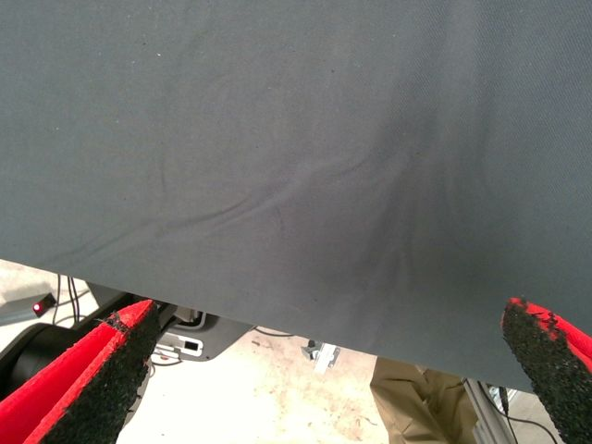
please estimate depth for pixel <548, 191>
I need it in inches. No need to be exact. Pixel <548, 191> sits about 9in away.
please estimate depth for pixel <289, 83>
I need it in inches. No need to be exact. Pixel <289, 83> sits about 8in away.
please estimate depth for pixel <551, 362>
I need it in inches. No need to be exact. Pixel <551, 362> sits about 3in away.
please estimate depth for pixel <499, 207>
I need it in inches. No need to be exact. Pixel <499, 207> sits about 9in away.
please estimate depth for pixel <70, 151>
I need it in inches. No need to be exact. Pixel <70, 151> sits about 9in away.
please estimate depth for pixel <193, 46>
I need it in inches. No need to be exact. Pixel <193, 46> sits about 8in away.
